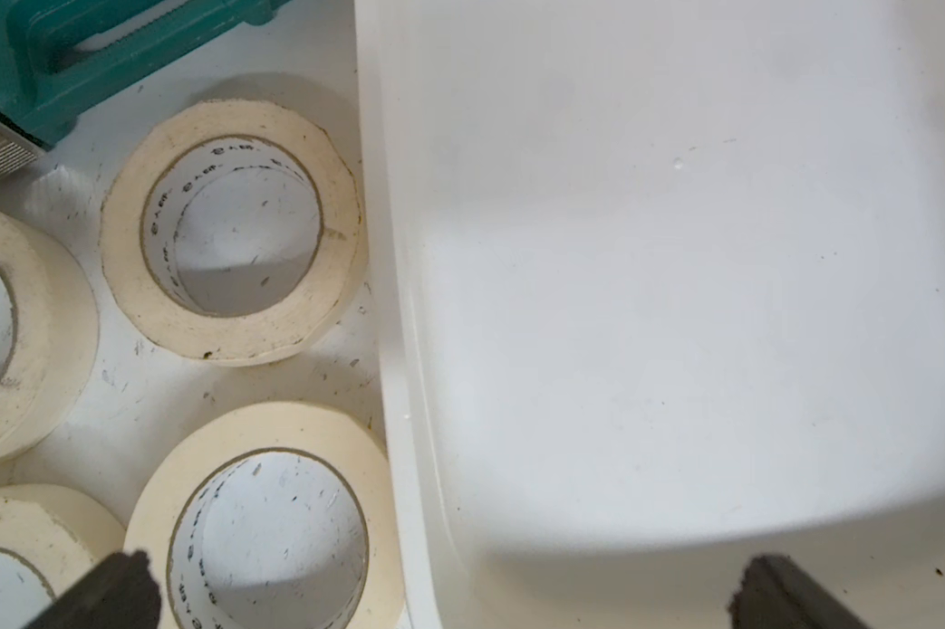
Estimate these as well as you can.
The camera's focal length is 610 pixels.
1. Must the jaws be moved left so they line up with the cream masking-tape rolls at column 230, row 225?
yes
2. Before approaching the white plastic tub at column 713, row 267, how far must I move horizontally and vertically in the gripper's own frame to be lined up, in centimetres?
The alignment correction needed for the white plastic tub at column 713, row 267 in gripper coordinates is 13.9 centimetres to the right and 6.6 centimetres down.
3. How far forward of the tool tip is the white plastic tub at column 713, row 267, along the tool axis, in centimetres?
21.5 centimetres.
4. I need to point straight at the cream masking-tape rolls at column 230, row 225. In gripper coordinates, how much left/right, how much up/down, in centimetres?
You'd move 11.1 centimetres to the left and 4.5 centimetres down.
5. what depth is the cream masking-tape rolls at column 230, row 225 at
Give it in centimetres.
Looks like 30.9 centimetres.
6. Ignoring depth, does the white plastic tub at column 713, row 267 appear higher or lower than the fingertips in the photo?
The white plastic tub at column 713, row 267 is higher in the photo.
